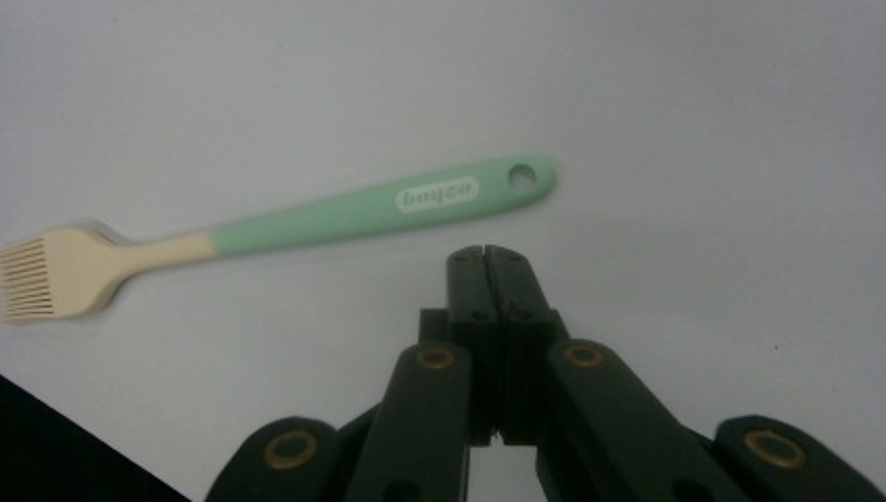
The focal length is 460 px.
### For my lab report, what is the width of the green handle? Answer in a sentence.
The green handle is approximately 1.4 cm in width.

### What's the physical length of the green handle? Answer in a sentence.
The longest side of the green handle is approximately 11.5 cm.

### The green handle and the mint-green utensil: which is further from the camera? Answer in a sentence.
Comparing the green handle with the mint-green utensil, the object at greater depth is the mint-green utensil.

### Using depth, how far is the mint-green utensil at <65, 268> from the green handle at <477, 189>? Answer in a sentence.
The direct distance between the mint-green utensil at <65, 268> and the green handle at <477, 189> works out to 15.8 cm.

